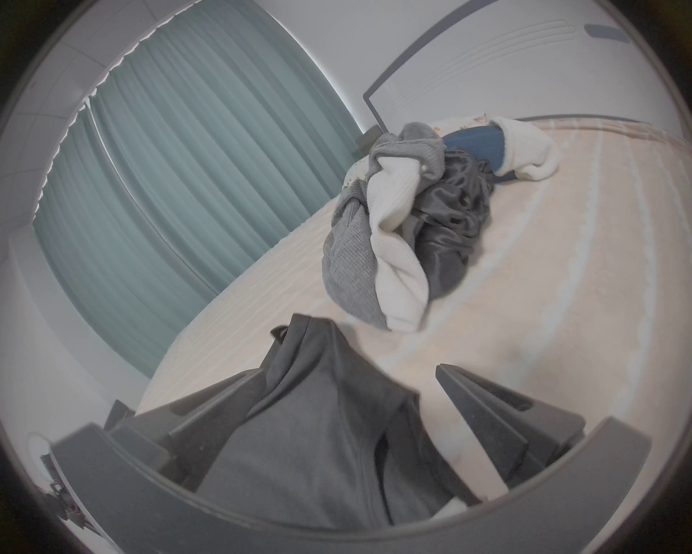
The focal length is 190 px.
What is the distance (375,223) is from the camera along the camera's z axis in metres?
0.136

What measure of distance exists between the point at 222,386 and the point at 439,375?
106mm

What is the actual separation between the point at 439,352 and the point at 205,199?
1.560 m

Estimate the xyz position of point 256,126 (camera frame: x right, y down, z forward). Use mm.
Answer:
(-624, -1050, 1007)

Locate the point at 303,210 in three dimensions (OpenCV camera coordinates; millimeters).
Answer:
(-317, -502, 1345)

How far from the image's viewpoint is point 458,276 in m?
0.156

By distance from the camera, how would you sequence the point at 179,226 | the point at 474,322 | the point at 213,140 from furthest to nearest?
the point at 179,226 → the point at 213,140 → the point at 474,322

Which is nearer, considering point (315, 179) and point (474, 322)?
point (474, 322)

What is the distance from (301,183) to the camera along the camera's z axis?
1.266 meters

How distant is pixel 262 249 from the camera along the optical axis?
1.355 metres

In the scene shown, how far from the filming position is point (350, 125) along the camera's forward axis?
1.194m

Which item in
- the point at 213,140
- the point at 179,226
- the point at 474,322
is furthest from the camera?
the point at 179,226

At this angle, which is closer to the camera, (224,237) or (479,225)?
(479,225)

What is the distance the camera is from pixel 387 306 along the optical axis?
0.500ft

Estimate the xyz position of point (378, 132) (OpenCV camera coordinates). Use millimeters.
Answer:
(217, -952, 1037)

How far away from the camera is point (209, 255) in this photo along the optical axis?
1238mm

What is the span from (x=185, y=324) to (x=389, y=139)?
1988mm

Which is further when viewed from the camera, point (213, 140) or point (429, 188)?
point (213, 140)

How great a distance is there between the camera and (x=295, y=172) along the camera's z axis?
4.015ft

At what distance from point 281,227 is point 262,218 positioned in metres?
0.158

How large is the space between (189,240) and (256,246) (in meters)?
0.537

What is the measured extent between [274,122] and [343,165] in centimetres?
60.9

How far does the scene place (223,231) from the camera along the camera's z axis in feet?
3.977
